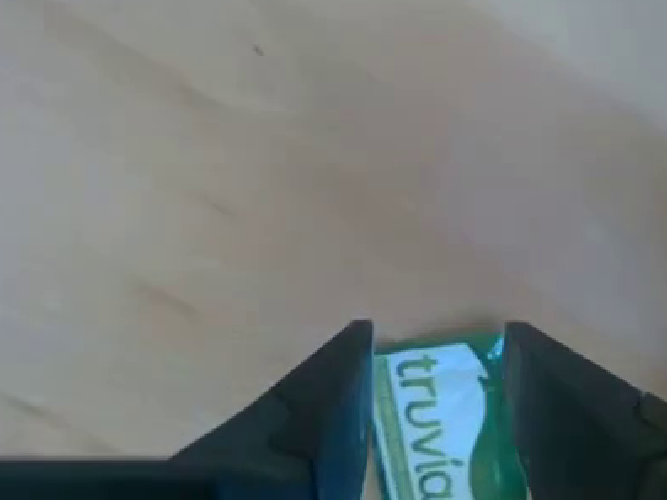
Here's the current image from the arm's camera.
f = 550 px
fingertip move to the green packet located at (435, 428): Left: 0.1 cm, then down: 3.4 cm, then forward: 1.6 cm.
